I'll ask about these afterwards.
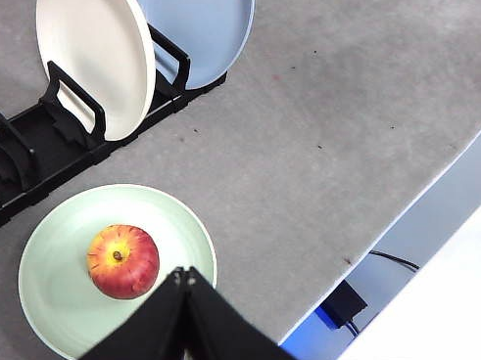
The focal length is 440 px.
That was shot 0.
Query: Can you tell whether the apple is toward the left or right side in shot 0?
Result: left
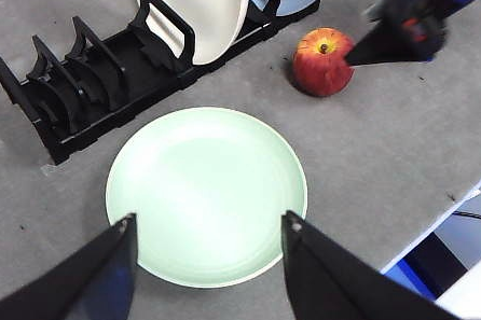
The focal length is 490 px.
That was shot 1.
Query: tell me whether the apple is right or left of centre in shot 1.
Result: right
